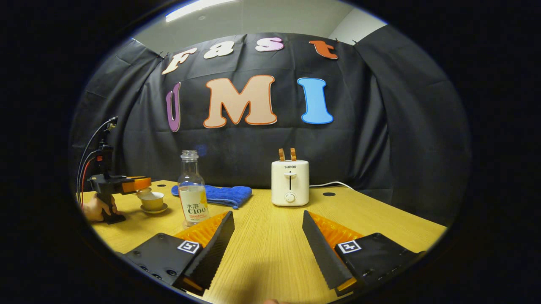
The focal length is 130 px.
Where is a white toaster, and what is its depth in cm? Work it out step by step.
Position in the image: (290, 174)
Edges: (271, 183), (309, 183)
Span in pixels = 309 - 271 = 38 px
Real span ≈ 12.1 cm
Distance = focal length × real span / span in pixels = 130 × 12.1 / 38 = 41.4 cm
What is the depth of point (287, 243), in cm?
20.9
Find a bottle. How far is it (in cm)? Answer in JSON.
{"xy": [192, 194], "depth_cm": 23.1}
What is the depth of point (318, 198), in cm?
48.3
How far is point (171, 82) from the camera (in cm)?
60.6
